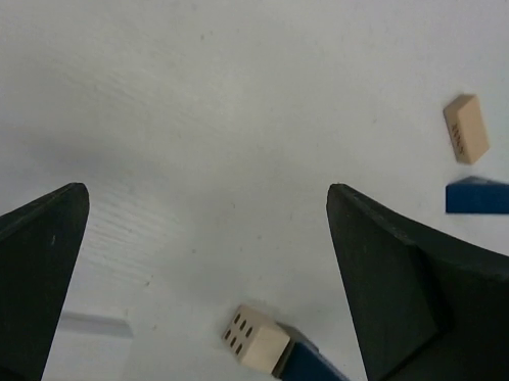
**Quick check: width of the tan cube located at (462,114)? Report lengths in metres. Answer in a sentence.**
The real width of the tan cube located at (462,114) is roughly 0.032 metres.

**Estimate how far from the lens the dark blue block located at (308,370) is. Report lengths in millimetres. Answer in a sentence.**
Looking through the camera, the dark blue block located at (308,370) is about 265 millimetres away.

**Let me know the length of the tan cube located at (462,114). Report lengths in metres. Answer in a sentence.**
The true length of the tan cube located at (462,114), not its pixel size, is 0.062 metres.

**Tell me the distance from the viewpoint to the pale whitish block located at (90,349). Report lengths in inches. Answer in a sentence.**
Looking through the camera, the pale whitish block located at (90,349) is about 9.6 inches away.

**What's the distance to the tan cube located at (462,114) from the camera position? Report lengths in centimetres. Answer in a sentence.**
Seen from the camera, the tan cube located at (462,114) lies at a depth of 35.2 centimetres.

